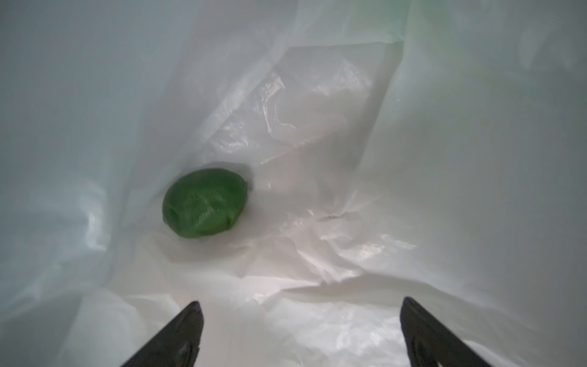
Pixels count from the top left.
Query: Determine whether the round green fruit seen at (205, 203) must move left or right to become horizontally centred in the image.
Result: right
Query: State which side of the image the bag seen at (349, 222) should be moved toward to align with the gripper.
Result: left
